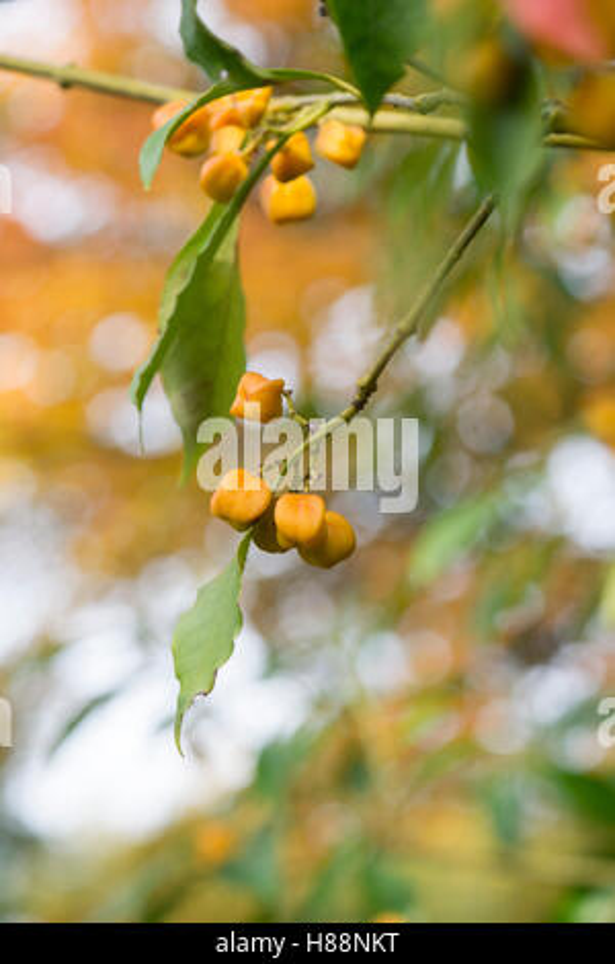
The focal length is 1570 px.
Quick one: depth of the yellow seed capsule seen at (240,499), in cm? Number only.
29.5

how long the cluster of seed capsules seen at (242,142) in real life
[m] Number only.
0.042

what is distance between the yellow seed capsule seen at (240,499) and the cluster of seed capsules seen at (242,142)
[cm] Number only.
7.7

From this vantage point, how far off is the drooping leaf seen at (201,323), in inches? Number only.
12.9

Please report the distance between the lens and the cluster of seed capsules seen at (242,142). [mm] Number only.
321

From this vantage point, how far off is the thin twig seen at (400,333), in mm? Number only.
296

